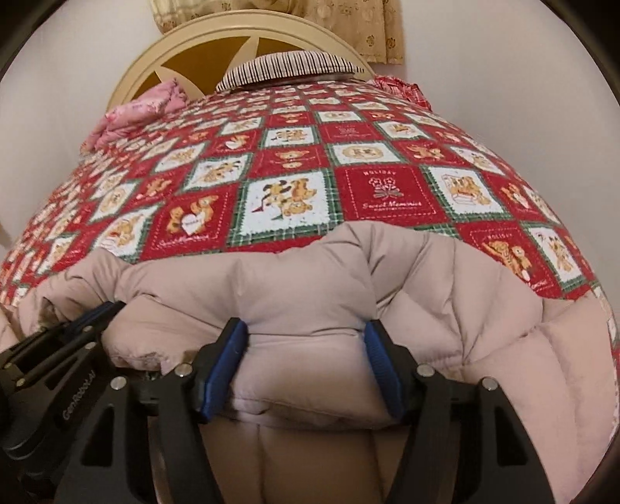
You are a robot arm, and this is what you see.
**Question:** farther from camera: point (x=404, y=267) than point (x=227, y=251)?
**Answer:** No.

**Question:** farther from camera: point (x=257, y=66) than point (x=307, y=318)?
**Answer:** Yes.

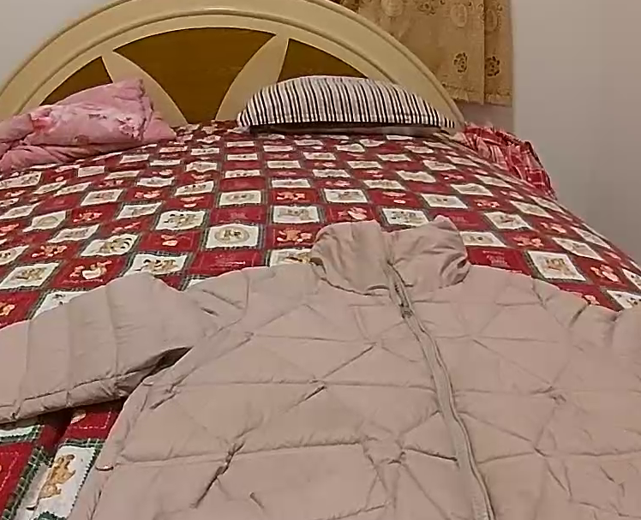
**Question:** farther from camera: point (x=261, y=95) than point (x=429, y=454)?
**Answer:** Yes.

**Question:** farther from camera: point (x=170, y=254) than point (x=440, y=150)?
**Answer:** No.

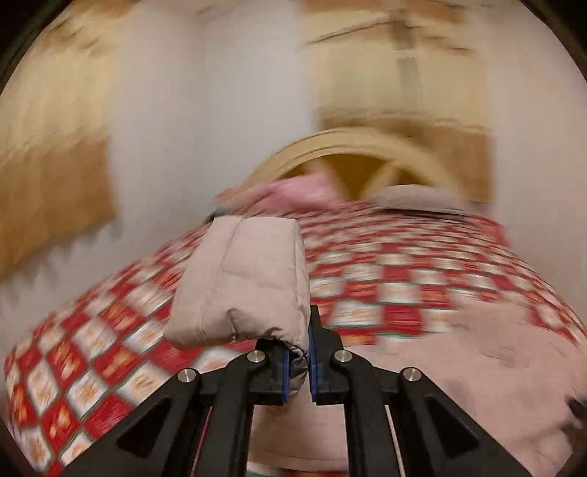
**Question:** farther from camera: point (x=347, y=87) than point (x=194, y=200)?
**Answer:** No.

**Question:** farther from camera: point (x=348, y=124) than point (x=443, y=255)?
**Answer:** Yes.

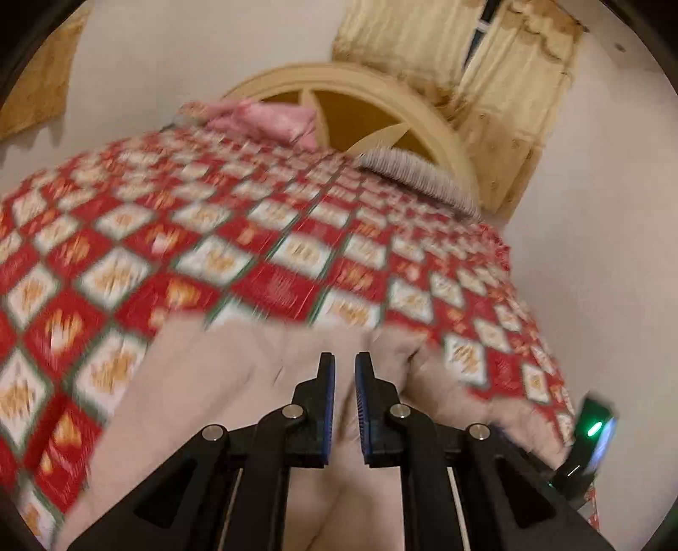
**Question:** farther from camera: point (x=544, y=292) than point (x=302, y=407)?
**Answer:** Yes.

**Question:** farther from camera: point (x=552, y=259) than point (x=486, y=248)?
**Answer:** Yes.

